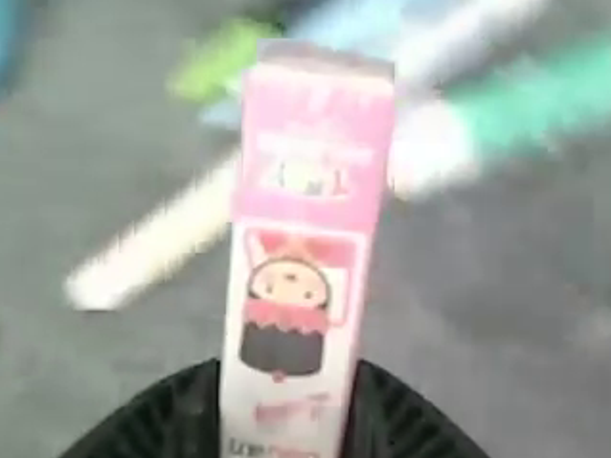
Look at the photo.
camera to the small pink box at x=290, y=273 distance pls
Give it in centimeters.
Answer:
The small pink box at x=290, y=273 sits about 10.8 cm away.
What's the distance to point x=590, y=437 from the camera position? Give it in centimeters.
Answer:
It's about 24.6 cm away.
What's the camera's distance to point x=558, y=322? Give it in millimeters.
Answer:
About 240 mm from the camera.
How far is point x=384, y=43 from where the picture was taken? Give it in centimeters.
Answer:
It's roughly 21.8 cm from the lens.
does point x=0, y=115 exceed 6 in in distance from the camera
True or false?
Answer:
True
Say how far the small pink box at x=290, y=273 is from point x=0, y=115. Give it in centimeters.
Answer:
Roughly 13.8 cm in a straight line.
